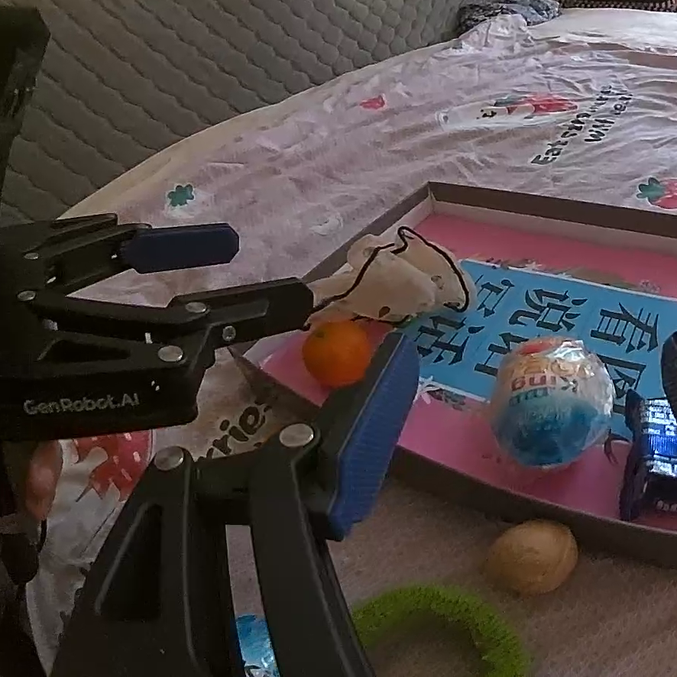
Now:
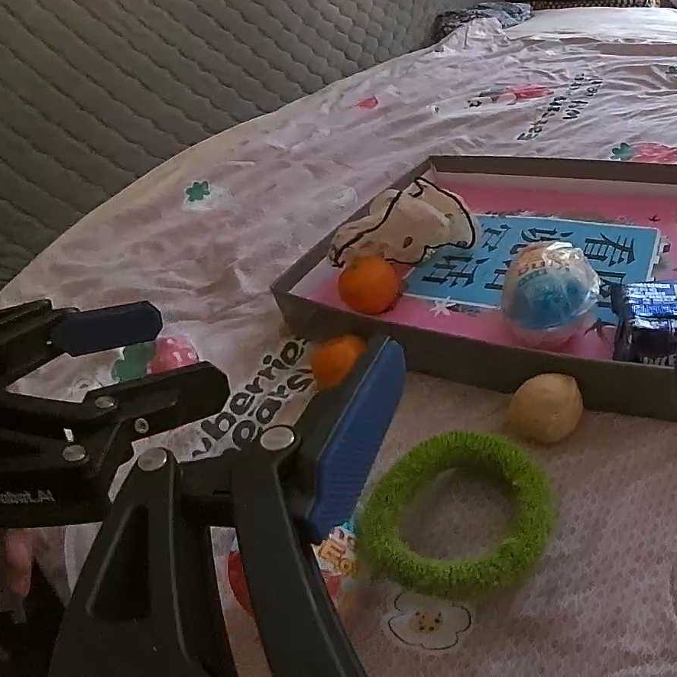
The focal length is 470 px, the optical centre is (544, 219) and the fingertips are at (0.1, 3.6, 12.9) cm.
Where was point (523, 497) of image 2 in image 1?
[494, 673]
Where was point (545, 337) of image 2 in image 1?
[540, 470]
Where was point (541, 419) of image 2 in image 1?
[525, 580]
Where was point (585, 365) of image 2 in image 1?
[584, 518]
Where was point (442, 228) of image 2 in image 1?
[425, 298]
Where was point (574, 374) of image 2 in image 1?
[569, 523]
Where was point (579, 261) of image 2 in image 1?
[590, 374]
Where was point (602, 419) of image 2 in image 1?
[599, 566]
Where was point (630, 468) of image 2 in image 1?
[624, 635]
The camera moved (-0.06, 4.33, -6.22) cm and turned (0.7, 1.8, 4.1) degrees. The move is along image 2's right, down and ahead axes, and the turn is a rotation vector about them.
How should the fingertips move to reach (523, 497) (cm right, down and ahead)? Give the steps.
Same point in image 1: (494, 673)
Lens distortion: too large to triangulate
Estimated depth ≈ 15.8 cm
Right of the camera ≈ -0.8 cm
Down from the camera ≈ 10.7 cm
From the fingertips = (right, down, depth) - fingertips = (-0.8, 10.7, 15.8) - (0.1, 3.6, 12.9) = (-0.9, 7.1, 2.9) cm
Between the fingers? no
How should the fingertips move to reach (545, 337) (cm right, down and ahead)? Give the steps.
Same point in image 1: (540, 470)
Lens distortion: too large to triangulate
Estimated depth ≈ 22.7 cm
Right of the camera = (x - centre x) · depth / focal length = (545 - 544) · 22.7 / 470 = 0.0 cm
Down from the camera = (y - centre y) · depth / focal length = (337 - 219) · 22.7 / 470 = 5.7 cm
From the fingertips = (right, down, depth) - fingertips = (0.0, 5.7, 22.7) - (0.1, 3.6, 12.9) = (-0.1, 2.1, 9.8) cm
Between the fingers? no
